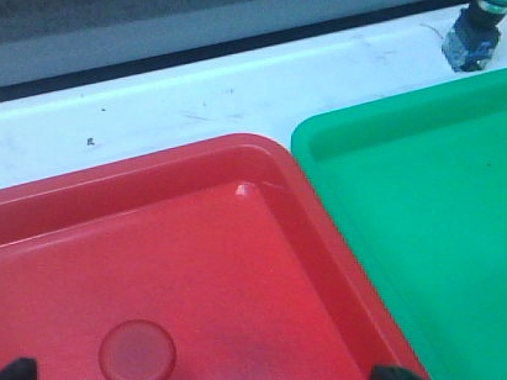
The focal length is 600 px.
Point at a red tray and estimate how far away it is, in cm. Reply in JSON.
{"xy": [207, 238], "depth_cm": 42.9}
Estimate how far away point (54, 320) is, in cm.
38.5
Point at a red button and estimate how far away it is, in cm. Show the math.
Pixel: (136, 352)
Opposite edges: (99, 356), (175, 356)
Span in pixels = 175 − 99 = 76 px
Actual span ≈ 3.7 cm
Depth = focal length × actual span ÷ span in pixels = 600 × 3.7 ÷ 76 = 29.2 cm
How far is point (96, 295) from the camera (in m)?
0.397
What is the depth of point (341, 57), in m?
0.556
